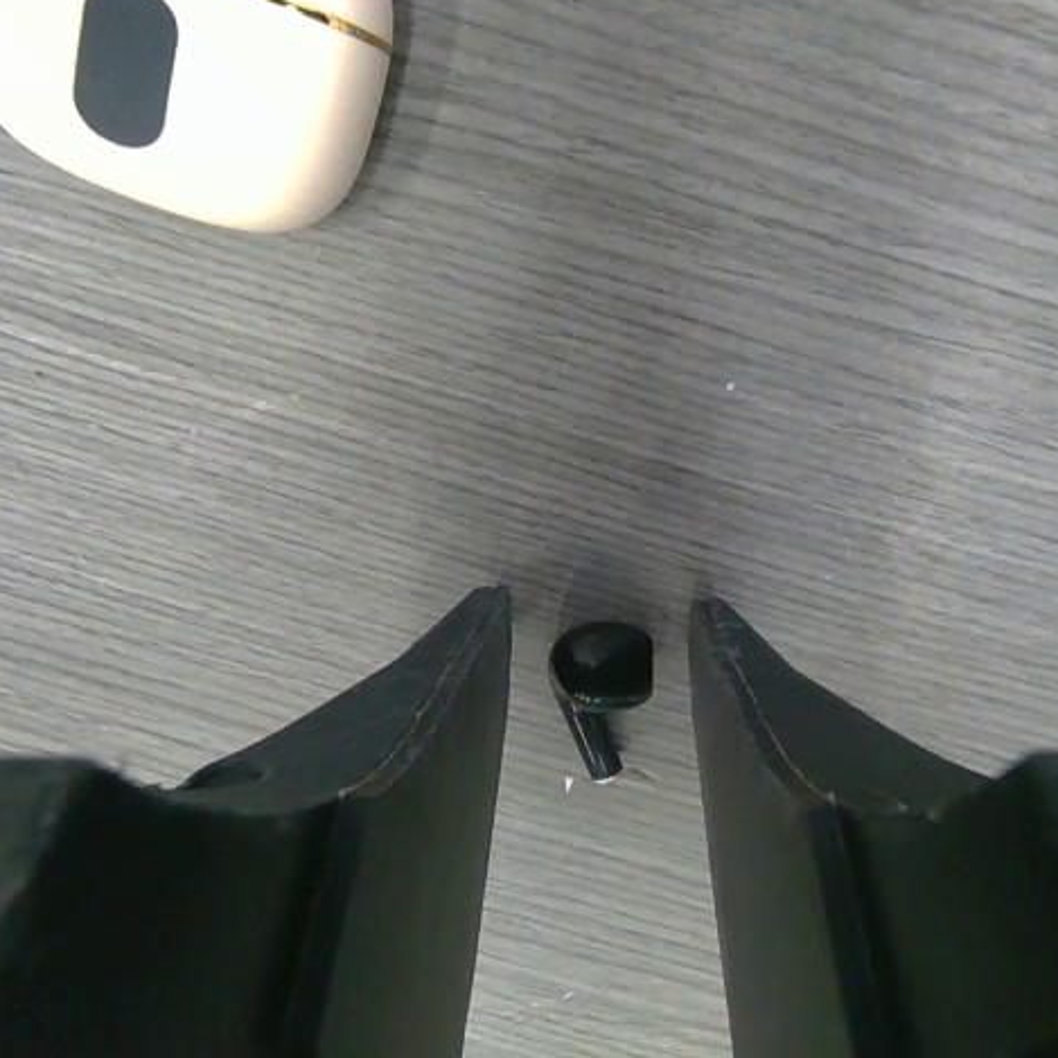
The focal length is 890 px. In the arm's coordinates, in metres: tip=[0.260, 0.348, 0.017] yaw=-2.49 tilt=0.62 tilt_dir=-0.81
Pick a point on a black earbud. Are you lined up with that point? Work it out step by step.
Black earbud: pixel (601, 662)
Spot straight below the gripper: (595, 622)
Gap right in the image ≈ 0.002 m
Gap up in the image ≈ -0.006 m
Image right, in the arm's axes = (cos(yaw), sin(yaw)) = (cos(-2.49), sin(-2.49)) = (-0.795, -0.606)
Image up, in the arm's axes = (-sin(yaw), cos(yaw)) = (0.606, -0.795)
Move = gap right · image right + gap up · image up = 0.002 · (-0.795, -0.606) + (-0.006) · (0.606, -0.795) = (-0.005, 0.004) m
Goal = tip + move = (0.260, 0.348) + (-0.005, 0.004) = (0.255, 0.352) m
Distance to move = √((-0.005)² + 0.004²) = 0.006 m
Lined up (within 0.02 m)? 0.006 < 0.02, so yes
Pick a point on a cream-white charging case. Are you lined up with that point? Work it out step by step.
Cream-white charging case: pixel (210, 98)
Spot straight below the gripper: (595, 622)
Gap right in the image ≈ -0.045 m
Gap up in the image ≈ 0.077 m
Image right, in the arm's axes = (cos(yaw), sin(yaw)) = (cos(-2.49), sin(-2.49)) = (-0.795, -0.606)
Image up, in the arm's axes = (-sin(yaw), cos(yaw)) = (0.606, -0.795)
Move = gap right · image right + gap up · image up = -0.045 · (-0.795, -0.606) + 0.077 · (0.606, -0.795) = (0.082, -0.034) m
Goal = tip + move = (0.260, 0.348) + (0.082, -0.034) = (0.342, 0.314) m
Distance to move = √(0.082² + (-0.034)²) = 0.089 m
Lined up (within 0.02 m)? 0.089 ≥ 0.02, so no
